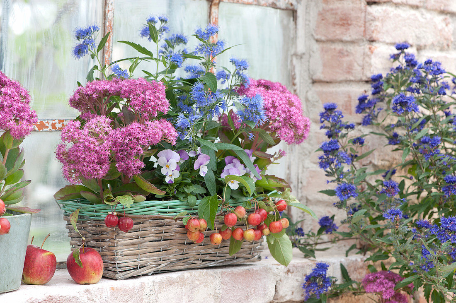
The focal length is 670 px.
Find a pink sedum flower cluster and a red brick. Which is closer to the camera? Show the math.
Pink sedum flower cluster: pixel (124, 90), depth ≈ 99.7 cm
Red brick: pixel (408, 26), depth ≈ 137.6 cm
Compare the depths: 99.7 < 137.6
Answer: pink sedum flower cluster
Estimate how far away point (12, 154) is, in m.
0.981
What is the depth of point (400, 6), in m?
1.369
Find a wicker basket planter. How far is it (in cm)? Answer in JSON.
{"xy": [150, 242], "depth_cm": 104.7}
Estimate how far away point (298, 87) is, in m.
1.408
